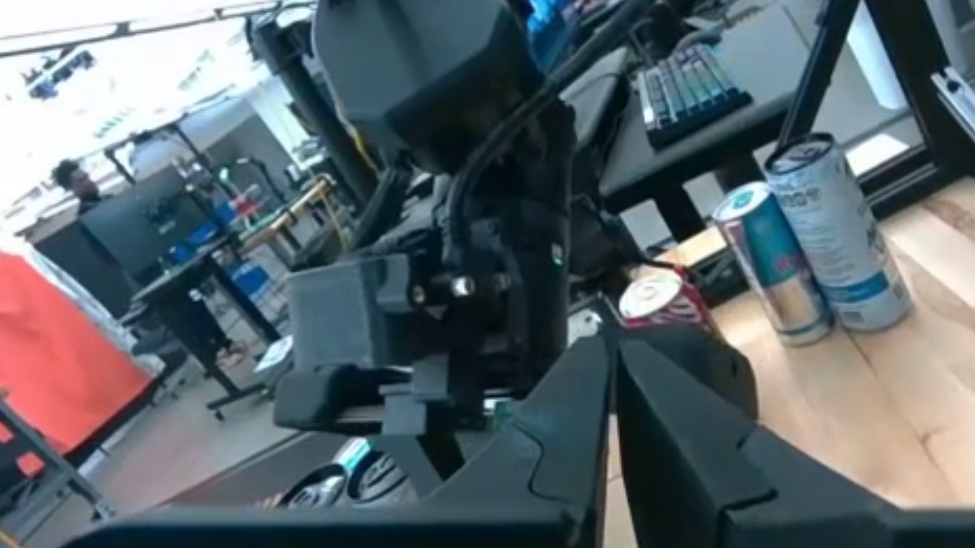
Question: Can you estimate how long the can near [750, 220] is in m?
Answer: 0.140 m

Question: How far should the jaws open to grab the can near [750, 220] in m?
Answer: 0.047 m

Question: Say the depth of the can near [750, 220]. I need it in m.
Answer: 0.527 m

